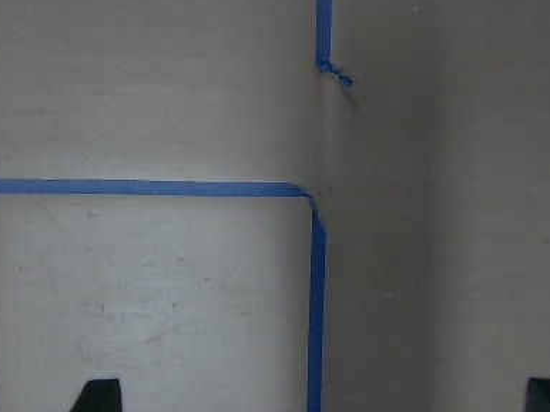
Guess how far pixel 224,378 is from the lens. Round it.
Approx. 19 inches.
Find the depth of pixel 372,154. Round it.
Approx. 18 inches.
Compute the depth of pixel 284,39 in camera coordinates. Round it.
Approx. 17 inches.
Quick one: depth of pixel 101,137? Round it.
Approx. 18 inches.
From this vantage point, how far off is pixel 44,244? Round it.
Approx. 18 inches.
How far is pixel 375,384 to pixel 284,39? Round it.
Approx. 10 inches.
